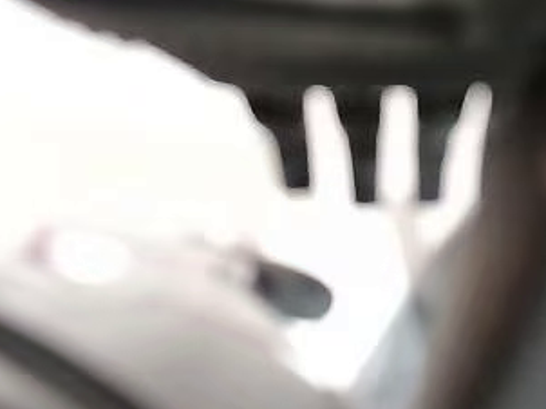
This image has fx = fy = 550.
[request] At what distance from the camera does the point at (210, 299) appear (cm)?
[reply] It's roughly 13.8 cm from the lens.
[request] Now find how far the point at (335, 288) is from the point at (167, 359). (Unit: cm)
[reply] My estimate is 49.4 cm.
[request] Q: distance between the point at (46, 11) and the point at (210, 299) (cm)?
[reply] It comes to 8.8 cm.
